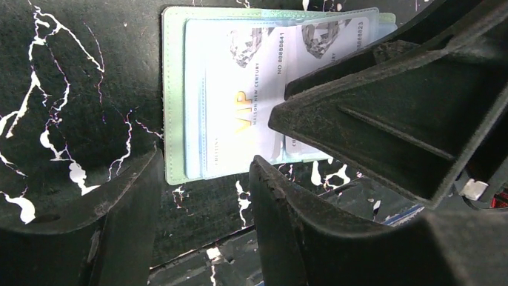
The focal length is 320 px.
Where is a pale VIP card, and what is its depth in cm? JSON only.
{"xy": [244, 50], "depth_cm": 18.2}
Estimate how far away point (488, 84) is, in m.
0.12
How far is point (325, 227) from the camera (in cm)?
6.5
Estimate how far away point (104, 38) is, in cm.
16.1
